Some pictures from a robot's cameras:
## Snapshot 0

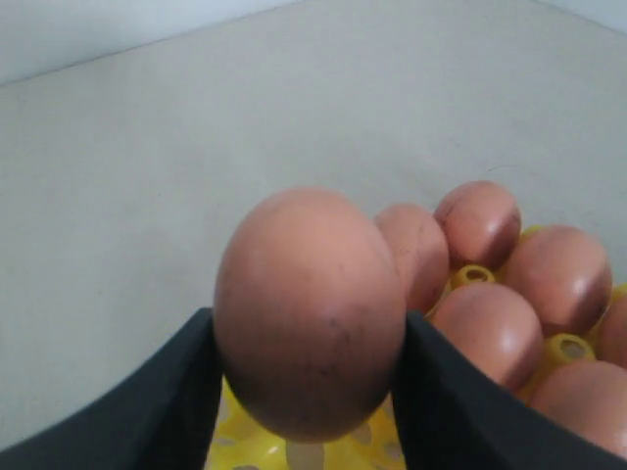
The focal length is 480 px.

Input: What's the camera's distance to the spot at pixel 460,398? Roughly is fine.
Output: 8 centimetres, roughly.
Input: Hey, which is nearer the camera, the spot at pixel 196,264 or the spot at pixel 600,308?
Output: Should be the spot at pixel 600,308.
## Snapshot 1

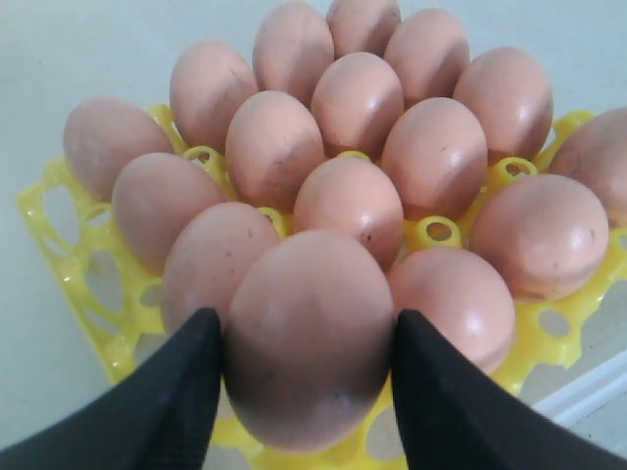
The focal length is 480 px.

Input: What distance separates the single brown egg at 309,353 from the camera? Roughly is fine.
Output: The camera is 10 centimetres from the single brown egg at 309,353.
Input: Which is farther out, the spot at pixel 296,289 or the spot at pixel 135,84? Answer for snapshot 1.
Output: Farther: the spot at pixel 135,84
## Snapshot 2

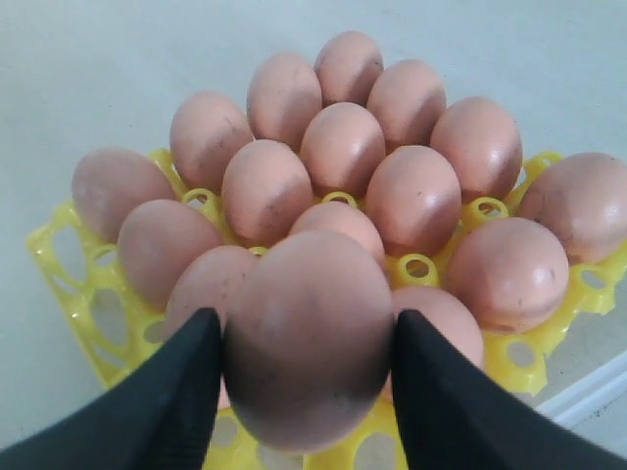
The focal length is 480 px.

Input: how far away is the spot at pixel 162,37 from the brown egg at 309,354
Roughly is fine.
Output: ~39 centimetres
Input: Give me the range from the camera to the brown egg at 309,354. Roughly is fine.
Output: That's 10 centimetres.
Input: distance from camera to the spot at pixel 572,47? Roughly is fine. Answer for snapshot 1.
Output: That's 33 centimetres.
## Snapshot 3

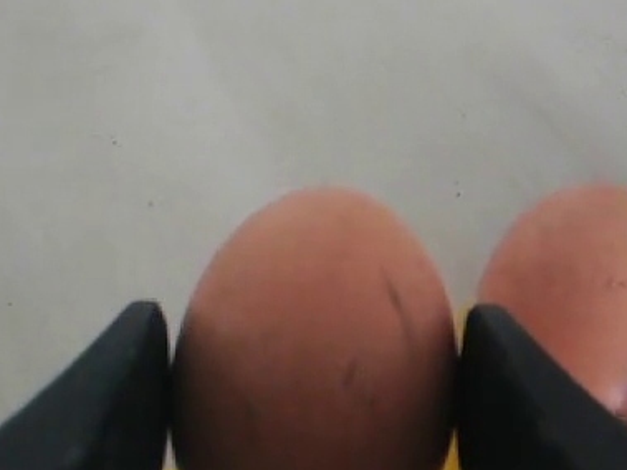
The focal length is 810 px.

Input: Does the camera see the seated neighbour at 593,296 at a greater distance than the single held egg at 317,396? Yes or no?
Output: yes
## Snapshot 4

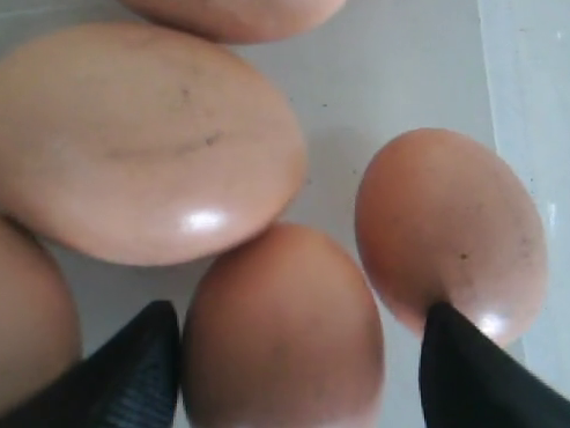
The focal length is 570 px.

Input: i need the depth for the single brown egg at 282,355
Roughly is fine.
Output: The depth is 11 centimetres.
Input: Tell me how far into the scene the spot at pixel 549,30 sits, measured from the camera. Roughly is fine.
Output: Looks like 19 centimetres.
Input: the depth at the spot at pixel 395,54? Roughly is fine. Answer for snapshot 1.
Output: I'd say 23 centimetres.
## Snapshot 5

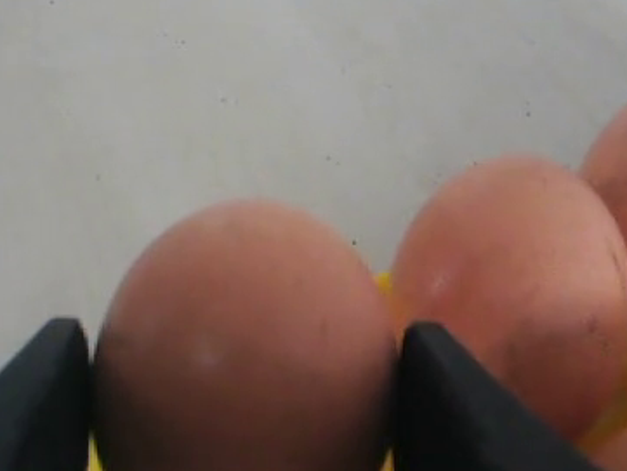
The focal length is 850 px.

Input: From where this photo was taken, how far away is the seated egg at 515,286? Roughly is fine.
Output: Looks like 15 centimetres.
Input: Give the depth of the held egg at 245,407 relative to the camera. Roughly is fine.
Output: 10 centimetres, roughly.
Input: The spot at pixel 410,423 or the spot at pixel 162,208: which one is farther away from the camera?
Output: The spot at pixel 162,208 is further.
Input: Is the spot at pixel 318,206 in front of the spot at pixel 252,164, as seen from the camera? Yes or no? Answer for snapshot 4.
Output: no
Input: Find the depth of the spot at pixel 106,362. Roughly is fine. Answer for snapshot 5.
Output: Looks like 11 centimetres.
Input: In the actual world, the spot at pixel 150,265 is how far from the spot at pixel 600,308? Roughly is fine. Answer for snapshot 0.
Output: I'd say 26 centimetres.
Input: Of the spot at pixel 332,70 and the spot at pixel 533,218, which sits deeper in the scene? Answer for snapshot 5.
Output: The spot at pixel 332,70 is the more distant one.
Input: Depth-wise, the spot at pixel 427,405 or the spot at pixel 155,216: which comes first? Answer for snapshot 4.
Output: the spot at pixel 155,216
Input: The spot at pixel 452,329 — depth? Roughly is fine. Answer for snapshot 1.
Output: I'd estimate 13 centimetres.
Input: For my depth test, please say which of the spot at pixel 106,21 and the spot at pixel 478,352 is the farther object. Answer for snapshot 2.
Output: The spot at pixel 106,21 sits farther back.
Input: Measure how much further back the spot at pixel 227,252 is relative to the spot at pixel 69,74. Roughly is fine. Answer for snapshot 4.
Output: Something like 3 centimetres.
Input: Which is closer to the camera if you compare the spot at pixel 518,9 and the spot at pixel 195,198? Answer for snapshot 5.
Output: The spot at pixel 195,198 is in front.
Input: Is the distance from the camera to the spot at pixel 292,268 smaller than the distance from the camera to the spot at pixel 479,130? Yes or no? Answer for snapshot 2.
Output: yes
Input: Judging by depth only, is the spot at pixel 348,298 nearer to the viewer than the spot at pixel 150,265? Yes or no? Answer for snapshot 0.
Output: yes
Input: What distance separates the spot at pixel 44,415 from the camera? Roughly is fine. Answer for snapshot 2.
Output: Somewhere near 22 centimetres.
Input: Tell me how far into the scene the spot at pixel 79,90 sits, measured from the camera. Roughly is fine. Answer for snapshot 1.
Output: Depth: 33 centimetres.
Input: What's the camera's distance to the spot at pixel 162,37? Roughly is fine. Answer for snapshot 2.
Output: I'd say 42 centimetres.
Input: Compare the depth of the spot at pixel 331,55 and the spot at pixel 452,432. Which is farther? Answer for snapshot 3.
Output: The spot at pixel 331,55 is further away.
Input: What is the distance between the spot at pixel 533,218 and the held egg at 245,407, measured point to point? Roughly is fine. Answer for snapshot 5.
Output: Close to 7 centimetres.
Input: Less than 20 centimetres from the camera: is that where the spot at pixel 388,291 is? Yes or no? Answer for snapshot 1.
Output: yes
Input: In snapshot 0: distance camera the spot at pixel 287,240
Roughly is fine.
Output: Looks like 9 centimetres.
